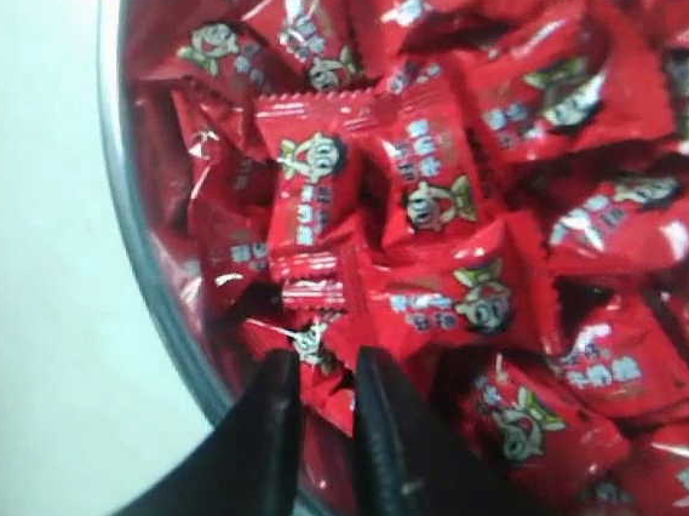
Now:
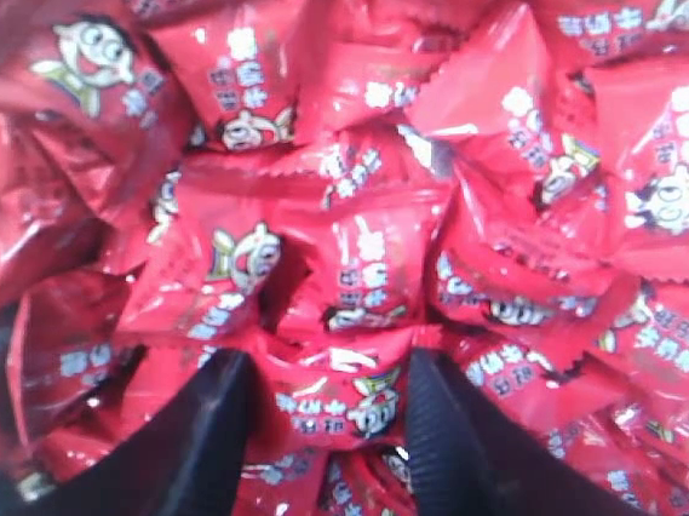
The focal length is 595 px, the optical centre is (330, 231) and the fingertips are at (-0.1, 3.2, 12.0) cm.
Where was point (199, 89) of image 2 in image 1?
[281, 49]
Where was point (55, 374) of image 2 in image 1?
[228, 259]
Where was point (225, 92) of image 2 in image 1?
[296, 45]
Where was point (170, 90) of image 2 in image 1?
[268, 55]
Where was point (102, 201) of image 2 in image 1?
[243, 142]
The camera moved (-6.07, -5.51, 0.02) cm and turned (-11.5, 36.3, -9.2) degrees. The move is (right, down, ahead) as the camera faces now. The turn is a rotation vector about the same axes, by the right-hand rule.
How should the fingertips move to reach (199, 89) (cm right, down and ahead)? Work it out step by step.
Same point in image 1: (281, 49)
Lens distortion: small
With the camera's turn undone = (281, 49) rotated by (11.5, -36.3, 9.2) degrees = (-158, -228)
Shift in x = -158 - 199 = -357 px
Pixels from centre = -158 - 330 = -488 px
Depth = (focal length * move right - pixels from centre * move ahead) / shift = (595 * (-6.07) - (-488) * 0.02) / (-357) = (-3611.65 - (-9.76)) / (-357) = -3601.89 / (-357) = 10.1 cm
Right of the camera = (x - centre x) * depth / focal length = (199 - 330) * 10.1 / 595 = -2.2 cm
Down from the camera = (y - centre y) * depth / focal length = (89 - 231) * 10.1 / 595 = -2.4 cm
From the fingertips = (right, down, depth) - fingertips = (-2.2, -2.4, 10.1) - (-0.1, 3.2, 12.0) = (-2.1, -5.6, -1.9) cm
Between the fingers? no
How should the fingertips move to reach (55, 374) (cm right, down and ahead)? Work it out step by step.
Same point in image 1: (228, 259)
Lens distortion: small
With the camera's turn undone = (228, 259) rotated by (11.5, -36.3, 9.2) degrees = (-286, 56)
Shift in x = -286 - 55 = -341 px
Pixels from centre = -286 - 330 = -616 px
Depth = (focal length * move right - pixels from centre * move ahead) / shift = (595 * (-6.07) - (-616) * 0.02) / (-341) = (-3611.65 - (-12.32)) / (-341) = -3599.33 / (-341) = 10.6 cm
Right of the camera = (x - centre x) * depth / focal length = (55 - 330) * 10.6 / 595 = -4.9 cm
Down from the camera = (y - centre y) * depth / focal length = (374 - 231) * 10.6 / 595 = 2.5 cm
From the fingertips = (right, down, depth) - fingertips = (-4.9, 2.5, 10.6) - (-0.1, 3.2, 12.0) = (-4.8, -0.7, -1.4) cm
Between the fingers? maybe
